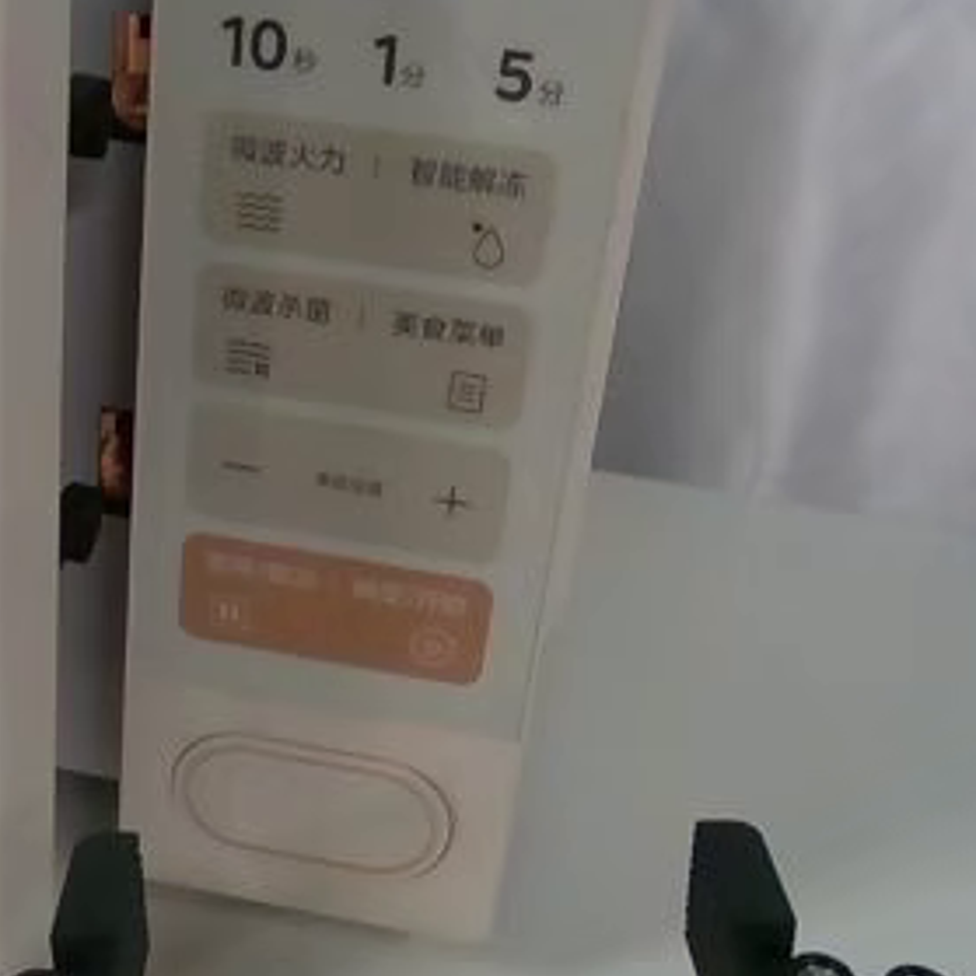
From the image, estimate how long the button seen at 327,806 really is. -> roughly 5.6 centimeters
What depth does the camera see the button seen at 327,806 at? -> roughly 28.0 centimeters
